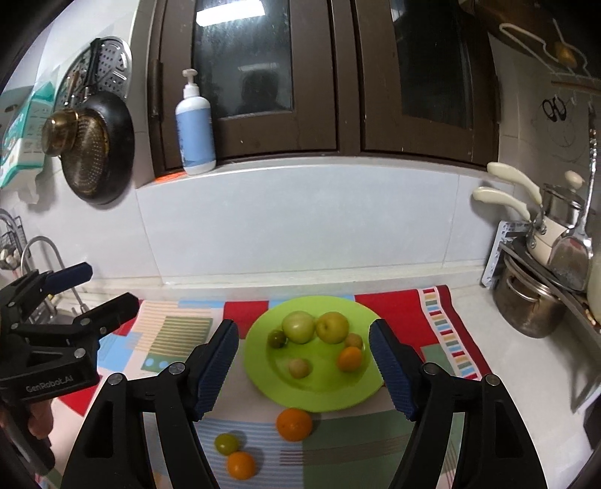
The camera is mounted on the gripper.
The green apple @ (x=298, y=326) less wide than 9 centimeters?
Yes
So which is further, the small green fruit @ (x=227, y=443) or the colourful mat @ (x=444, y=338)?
The colourful mat
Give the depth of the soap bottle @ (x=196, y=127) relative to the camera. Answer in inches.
Around 11.6 inches
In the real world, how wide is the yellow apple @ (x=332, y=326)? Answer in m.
Around 0.048 meters
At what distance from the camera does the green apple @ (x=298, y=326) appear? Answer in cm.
Around 31.9 centimeters
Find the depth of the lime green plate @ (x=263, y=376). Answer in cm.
Around 27.5 centimeters
